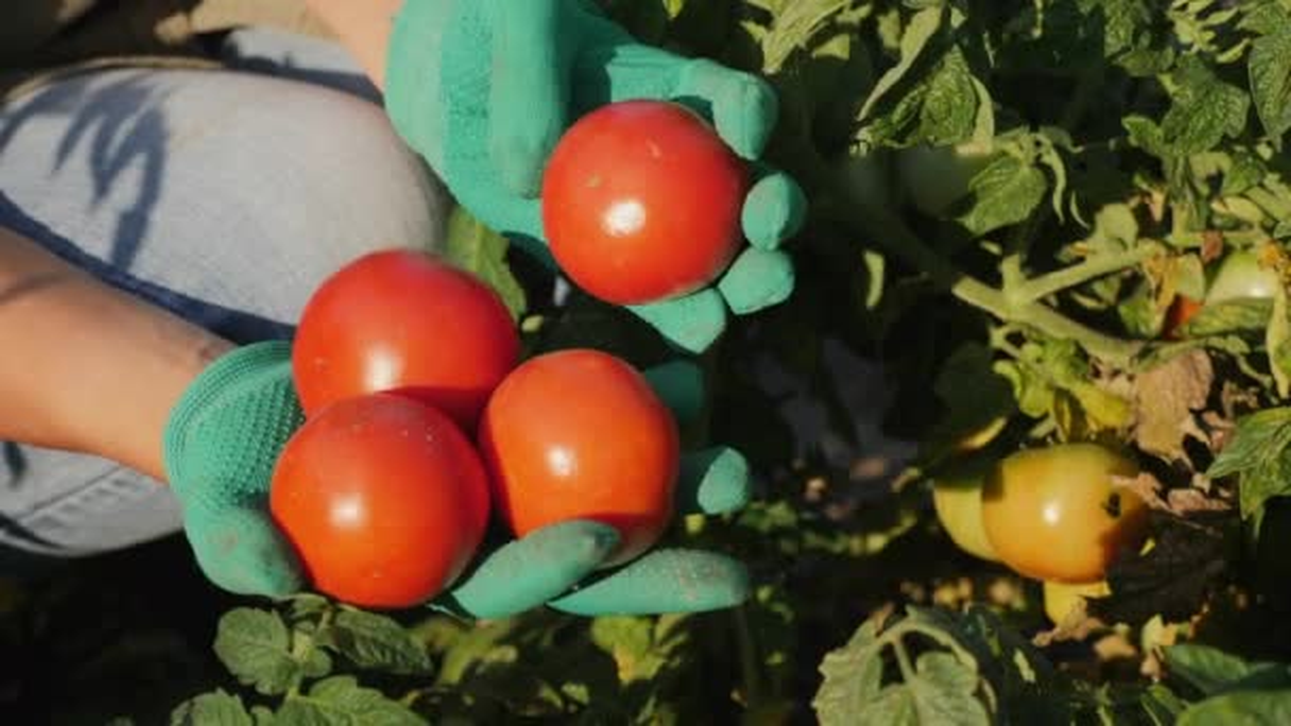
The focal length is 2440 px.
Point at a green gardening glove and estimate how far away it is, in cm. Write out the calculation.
Pixel: (500, 584)
Endpoints: (168, 461), (742, 567)
Size in the image = √((742 − 168)² + (567 − 461)²) = 584 px
True size ≈ 18.3 cm
Depth = focal length × true size / size in the image = 2440 × 18.3 / 584 = 76.5 cm
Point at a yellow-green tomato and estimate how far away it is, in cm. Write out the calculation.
Pixel: (1062, 512)
Endpoints: (982, 512), (1145, 512)
Size in the image = 1145 − 982 = 163 px
True size ≈ 5.9 cm
Depth = focal length × true size / size in the image = 2440 × 5.9 / 163 = 88.3 cm
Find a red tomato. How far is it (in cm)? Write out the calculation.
Pixel: (404, 336)
Endpoints: (298, 332), (519, 338)
Size in the image = √((519 − 298)² + (338 − 332)²) = 221 px
True size ≈ 7.2 cm
Depth = focal length × true size / size in the image = 2440 × 7.2 / 221 = 79.5 cm
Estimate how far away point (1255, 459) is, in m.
0.769
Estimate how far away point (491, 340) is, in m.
0.808
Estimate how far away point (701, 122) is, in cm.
80.1
